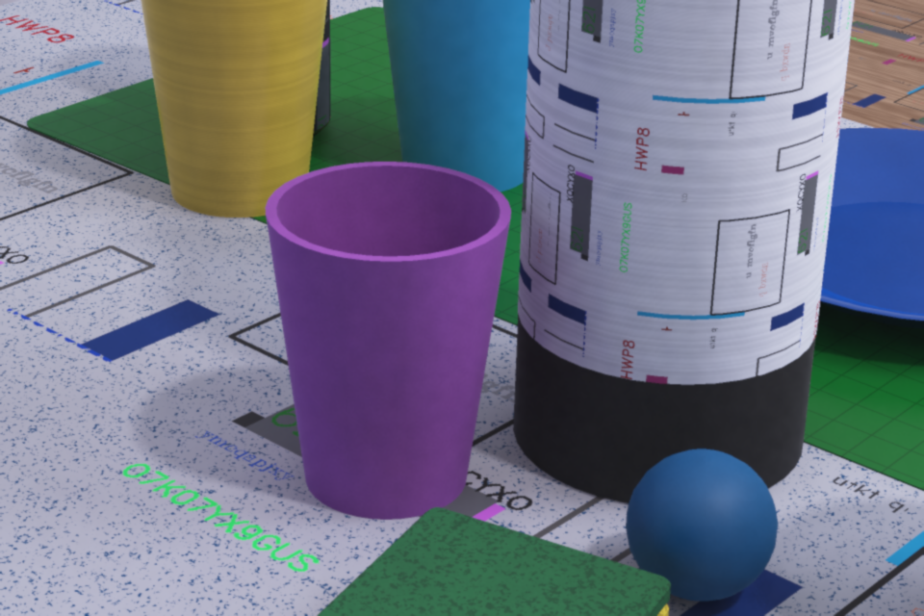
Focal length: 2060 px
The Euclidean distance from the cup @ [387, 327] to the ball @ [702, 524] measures 9.7 centimetres.
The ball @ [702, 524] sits 52.4 centimetres from the camera.
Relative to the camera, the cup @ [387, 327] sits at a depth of 54.3 centimetres.
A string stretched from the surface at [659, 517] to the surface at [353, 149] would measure 32.9 centimetres.
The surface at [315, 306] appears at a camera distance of 54.7 centimetres.
